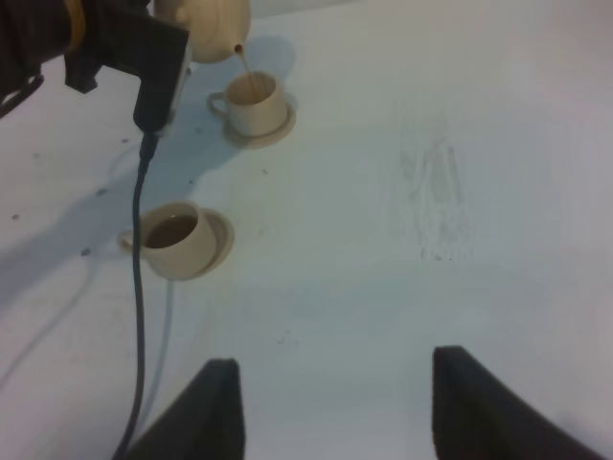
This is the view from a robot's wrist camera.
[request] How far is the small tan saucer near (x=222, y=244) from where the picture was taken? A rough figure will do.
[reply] Around 45 cm.
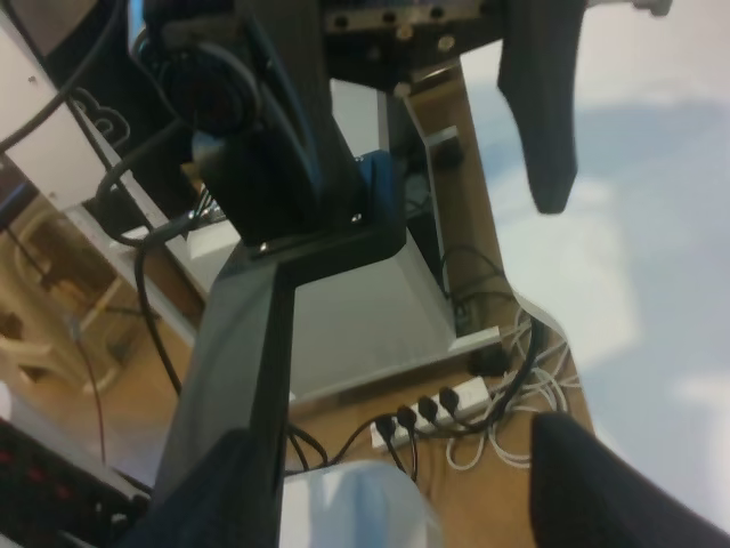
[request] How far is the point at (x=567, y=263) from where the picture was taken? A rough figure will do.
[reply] Around 42 cm.
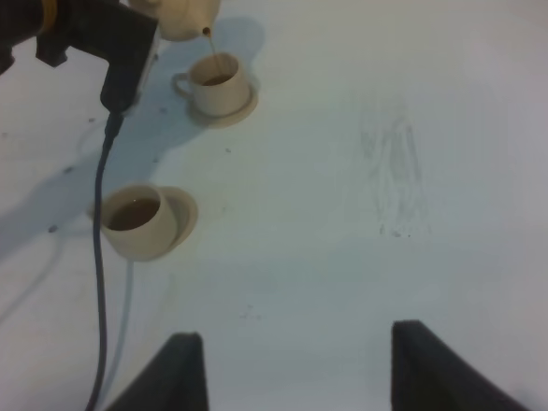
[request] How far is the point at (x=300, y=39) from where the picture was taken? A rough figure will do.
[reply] Around 60 cm.
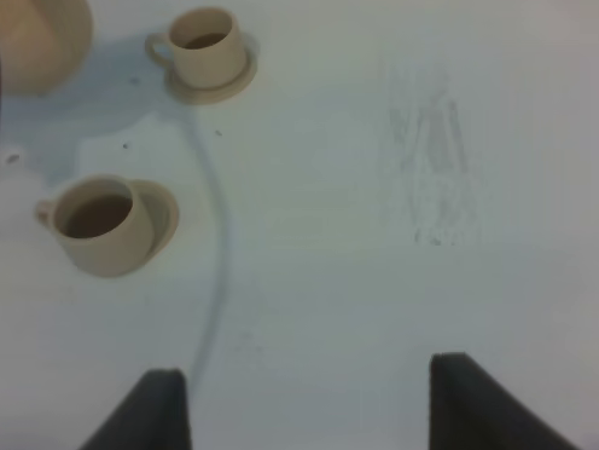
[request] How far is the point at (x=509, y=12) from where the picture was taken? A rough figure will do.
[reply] Around 53 cm.
